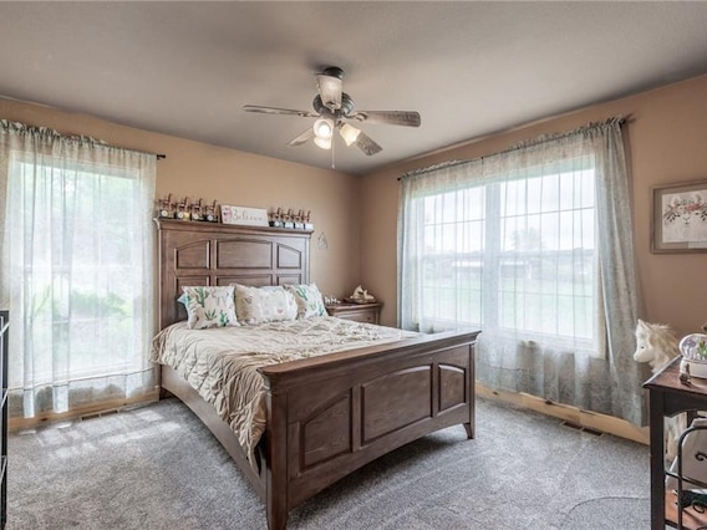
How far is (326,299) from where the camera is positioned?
185 inches

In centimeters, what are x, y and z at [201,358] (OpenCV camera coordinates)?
(-106, 65, 251)

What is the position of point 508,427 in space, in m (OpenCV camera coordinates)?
(1.23, 1.30, 3.01)

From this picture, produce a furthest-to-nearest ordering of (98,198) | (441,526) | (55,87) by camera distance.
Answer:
(98,198)
(55,87)
(441,526)

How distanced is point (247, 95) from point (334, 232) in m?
2.43

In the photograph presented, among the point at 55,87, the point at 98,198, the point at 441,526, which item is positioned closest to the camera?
the point at 441,526

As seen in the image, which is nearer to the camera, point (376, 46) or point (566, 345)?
point (376, 46)

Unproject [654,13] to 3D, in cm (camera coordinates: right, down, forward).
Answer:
(149, -126, 191)

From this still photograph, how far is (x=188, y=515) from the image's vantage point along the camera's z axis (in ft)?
6.13

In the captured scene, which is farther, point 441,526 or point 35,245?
point 35,245

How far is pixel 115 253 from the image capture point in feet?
10.5

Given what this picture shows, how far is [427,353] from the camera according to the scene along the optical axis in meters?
2.53

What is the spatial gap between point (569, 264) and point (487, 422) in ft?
4.82

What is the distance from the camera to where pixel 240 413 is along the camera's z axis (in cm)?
194

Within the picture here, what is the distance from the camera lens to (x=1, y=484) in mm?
1656

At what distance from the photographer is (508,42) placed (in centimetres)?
214

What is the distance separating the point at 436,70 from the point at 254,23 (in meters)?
1.18

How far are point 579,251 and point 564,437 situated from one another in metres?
1.43

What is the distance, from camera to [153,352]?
3.34 metres

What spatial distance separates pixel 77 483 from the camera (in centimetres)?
210

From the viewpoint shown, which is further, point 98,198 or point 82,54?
point 98,198

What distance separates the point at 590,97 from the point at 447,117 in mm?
1036

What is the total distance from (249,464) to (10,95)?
3191mm
